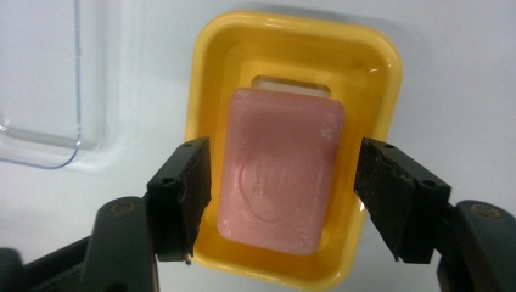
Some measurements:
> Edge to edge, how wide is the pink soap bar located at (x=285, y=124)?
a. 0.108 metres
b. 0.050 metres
b
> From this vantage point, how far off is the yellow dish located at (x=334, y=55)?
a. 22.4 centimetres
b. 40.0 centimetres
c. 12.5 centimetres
c
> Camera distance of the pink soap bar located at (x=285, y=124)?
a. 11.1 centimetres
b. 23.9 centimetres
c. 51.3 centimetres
a
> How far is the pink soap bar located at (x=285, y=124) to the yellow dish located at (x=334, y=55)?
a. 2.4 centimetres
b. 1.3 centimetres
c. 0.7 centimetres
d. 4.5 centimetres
d
